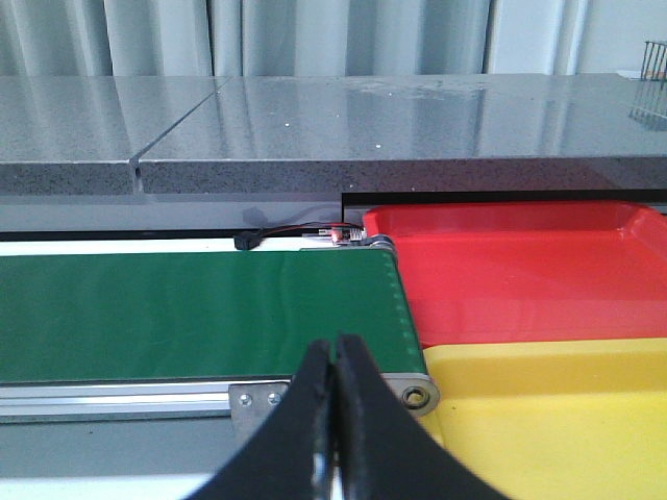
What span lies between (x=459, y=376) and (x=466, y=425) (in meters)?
0.03

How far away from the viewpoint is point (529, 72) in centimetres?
114.0

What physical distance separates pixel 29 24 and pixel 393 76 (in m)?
0.78

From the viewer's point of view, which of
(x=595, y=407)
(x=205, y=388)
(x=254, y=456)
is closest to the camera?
(x=254, y=456)

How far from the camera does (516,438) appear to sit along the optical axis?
1.073ft

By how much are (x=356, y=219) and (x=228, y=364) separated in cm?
33.0

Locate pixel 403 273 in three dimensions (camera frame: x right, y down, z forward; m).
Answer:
(0.074, 0.036, 0.514)

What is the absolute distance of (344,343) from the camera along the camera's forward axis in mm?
110

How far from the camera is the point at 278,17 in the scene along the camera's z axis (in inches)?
44.27

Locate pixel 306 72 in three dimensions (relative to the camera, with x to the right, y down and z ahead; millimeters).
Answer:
(-54, -381, 1184)

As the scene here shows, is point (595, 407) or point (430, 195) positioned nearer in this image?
point (595, 407)

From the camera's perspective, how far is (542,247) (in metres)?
0.56

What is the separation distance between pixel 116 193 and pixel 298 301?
12.33 inches

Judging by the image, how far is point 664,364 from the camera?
1.172 ft

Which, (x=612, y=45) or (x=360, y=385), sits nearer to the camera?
(x=360, y=385)

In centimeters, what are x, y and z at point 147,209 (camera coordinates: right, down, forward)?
(-20.8, -3.2, 58.5)

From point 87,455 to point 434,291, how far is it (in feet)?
1.02

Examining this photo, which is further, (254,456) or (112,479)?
(112,479)

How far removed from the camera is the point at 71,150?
0.58 m

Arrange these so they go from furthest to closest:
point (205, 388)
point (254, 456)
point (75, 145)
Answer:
point (75, 145) > point (205, 388) > point (254, 456)

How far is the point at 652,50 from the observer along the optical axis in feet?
3.56

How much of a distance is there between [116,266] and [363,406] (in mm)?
355

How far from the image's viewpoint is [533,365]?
0.35 meters
